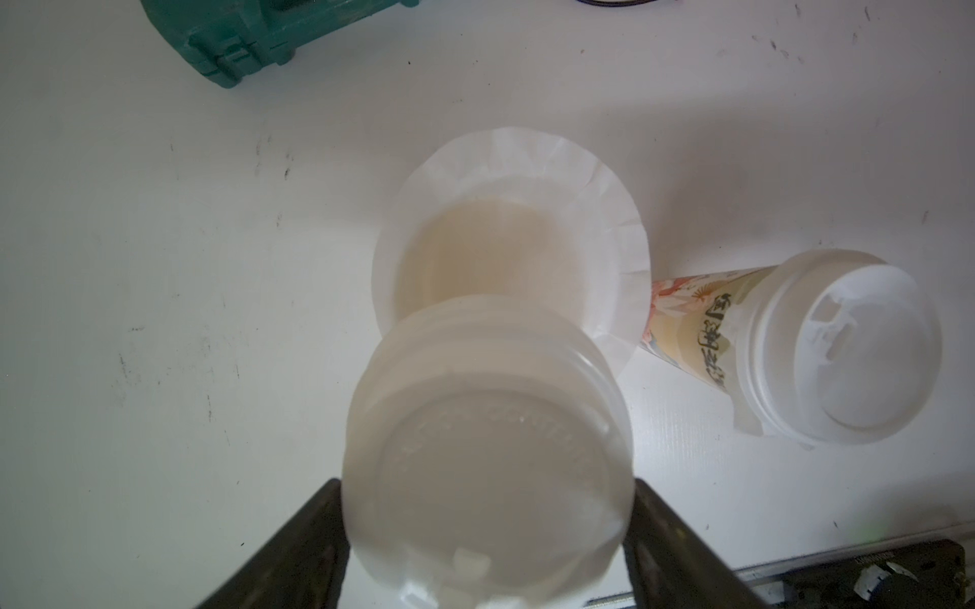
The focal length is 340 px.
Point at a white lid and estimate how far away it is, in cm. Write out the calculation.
Pixel: (848, 339)
Endpoints: (846, 252), (848, 443)
Size in the image = sqrt((848 - 846)^2 + (443 - 252)^2) = 191 px
True size ≈ 8.3 cm
Depth = focal length * true size / size in the image = 340 * 8.3 / 191 = 14.8 cm
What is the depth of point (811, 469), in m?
0.354
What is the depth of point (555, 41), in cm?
30.7
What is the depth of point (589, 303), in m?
0.154
